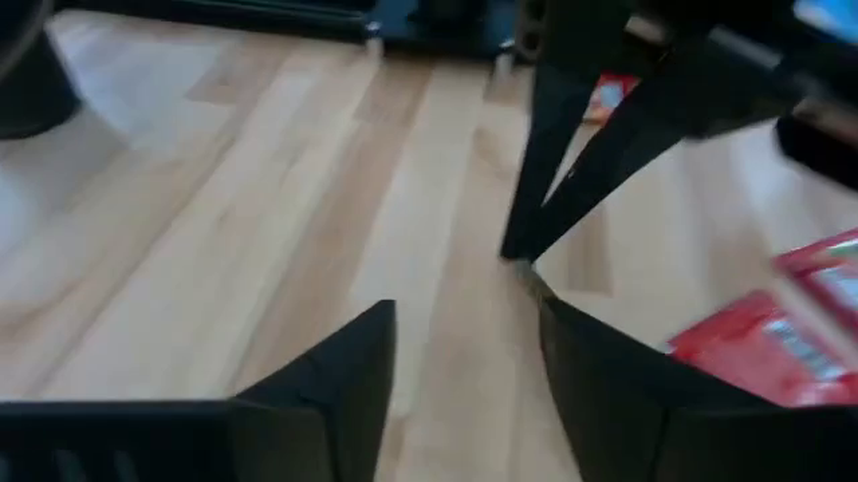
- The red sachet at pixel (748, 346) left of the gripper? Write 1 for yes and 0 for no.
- 0
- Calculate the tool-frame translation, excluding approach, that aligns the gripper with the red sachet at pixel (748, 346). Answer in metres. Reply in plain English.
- The in-plane displacement from the gripper axis to the red sachet at pixel (748, 346) amounts to 0.140 m right and 0.059 m down.
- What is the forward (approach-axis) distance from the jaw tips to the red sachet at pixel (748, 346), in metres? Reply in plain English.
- The remaining forward travel before the fingers are even with the red sachet at pixel (748, 346) is 0.079 m.
